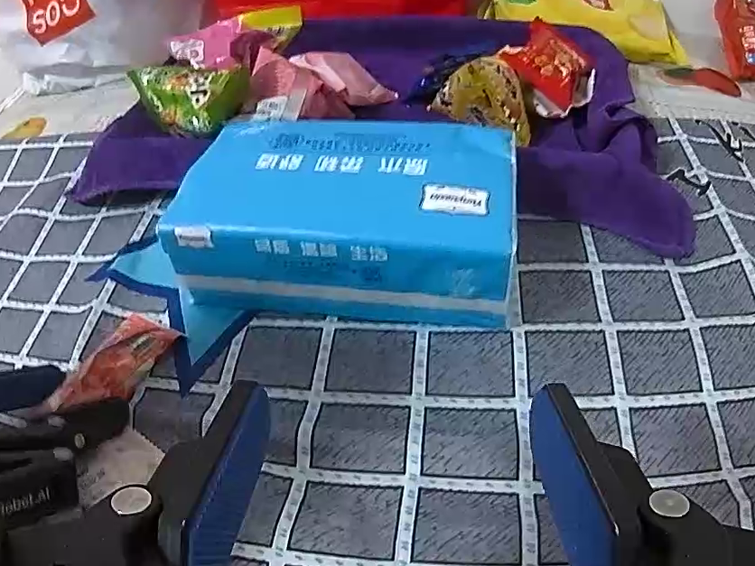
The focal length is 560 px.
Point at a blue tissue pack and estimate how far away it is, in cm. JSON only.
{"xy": [381, 221], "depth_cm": 21.8}
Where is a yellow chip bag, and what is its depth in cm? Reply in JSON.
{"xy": [627, 18], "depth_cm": 43.2}
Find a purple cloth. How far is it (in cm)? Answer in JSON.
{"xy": [587, 169], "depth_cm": 27.4}
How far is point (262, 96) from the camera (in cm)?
31.9
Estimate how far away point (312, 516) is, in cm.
18.2
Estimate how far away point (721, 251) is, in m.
0.264
